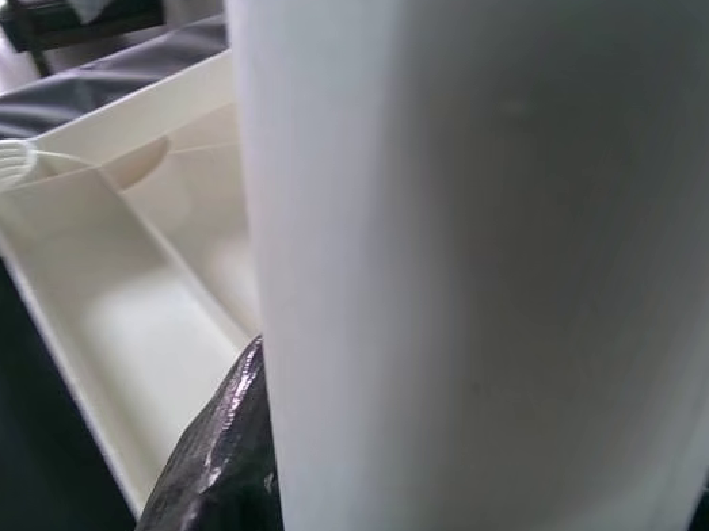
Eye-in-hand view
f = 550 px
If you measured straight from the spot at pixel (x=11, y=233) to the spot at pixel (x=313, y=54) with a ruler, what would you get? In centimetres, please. 23.2
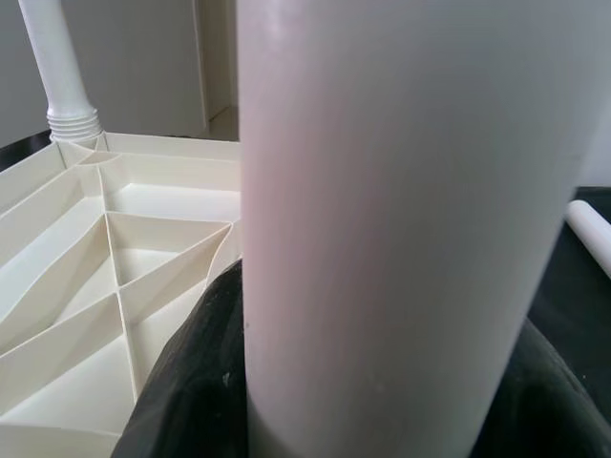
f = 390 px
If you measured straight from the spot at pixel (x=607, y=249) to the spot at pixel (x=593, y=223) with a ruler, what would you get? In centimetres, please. 3.8
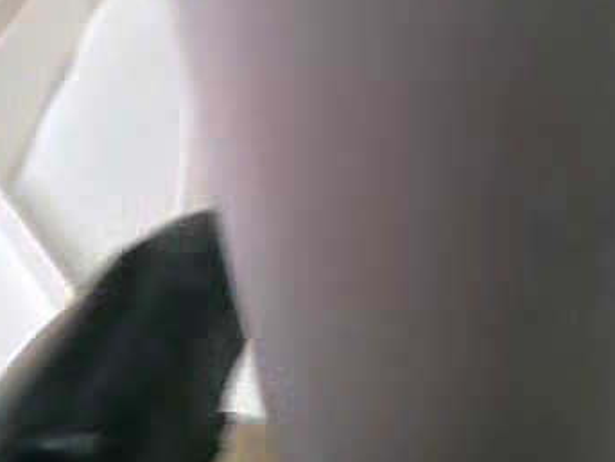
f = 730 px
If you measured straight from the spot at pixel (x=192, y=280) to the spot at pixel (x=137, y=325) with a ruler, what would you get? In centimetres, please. 0.7
